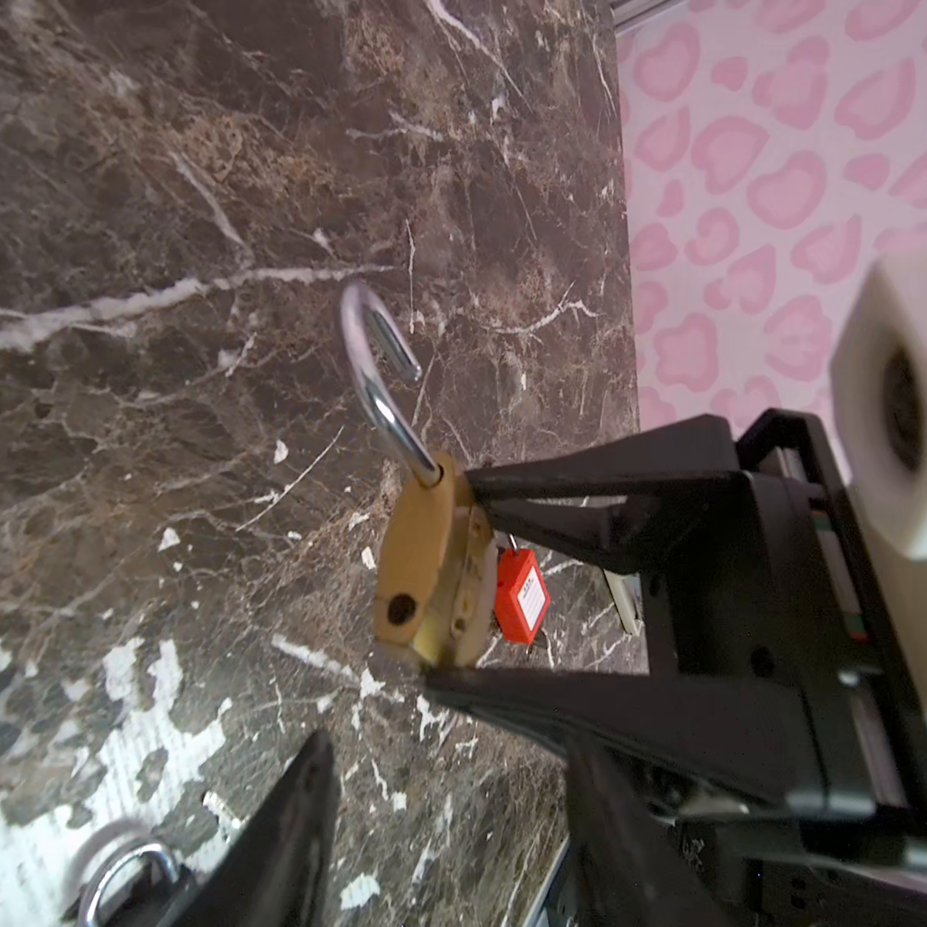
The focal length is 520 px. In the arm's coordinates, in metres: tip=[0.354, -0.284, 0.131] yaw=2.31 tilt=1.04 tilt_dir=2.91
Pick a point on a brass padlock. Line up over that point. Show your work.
Brass padlock: at (439, 555)
Going straight down, the gripper lands at: (126, 650)
Offset right in the picture: about 0.021 m
Offset up in the picture: about 0.032 m
Picture right, in the arm's axes = (cos(yaw), sin(yaw)) = (cos(2.31), sin(2.31)) = (-0.674, 0.739)
Picture up, in the arm's axes = (-sin(yaw), cos(yaw)) = (-0.739, -0.674)
Move = offset right * picture right + offset up * picture up = 0.021 * (-0.674, 0.739) + 0.032 * (-0.739, -0.674) = (-0.038, -0.006) m
Target = tip + move = (0.354, -0.284) + (-0.038, -0.006) = (0.316, -0.290) m
Distance to move = sqrt((-0.038)^2 + (-0.006)^2) = 0.038 m
Already lined up (within 0.02 m)? 0.038 >= 0.02, so no
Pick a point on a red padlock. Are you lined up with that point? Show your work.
Red padlock: at (521, 603)
Going straight down, the gripper lands at: (126, 650)
Offset right in the picture: about 0.225 m
Offset up in the picture: about -0.022 m (as if seen from straight overhead; perspective puts the point's pixel above the landing spot)
Picture right, in the arm's axes = (cos(yaw), sin(yaw)) = (cos(2.31), sin(2.31)) = (-0.674, 0.739)
Picture up, in the arm's axes = (-sin(yaw), cos(yaw)) = (-0.739, -0.674)
Move = offset right * picture right + offset up * picture up = 0.225 * (-0.674, 0.739) + (-0.022) * (-0.739, -0.674) = (-0.135, 0.181) m
Target = tip + move = (0.354, -0.284) + (-0.135, 0.181) = (0.219, -0.103) m
Distance to move = sqrt((-0.135)^2 + 0.181^2) = 0.226 m
Lined up (within 0.02 m)? 0.226 >= 0.02, so no
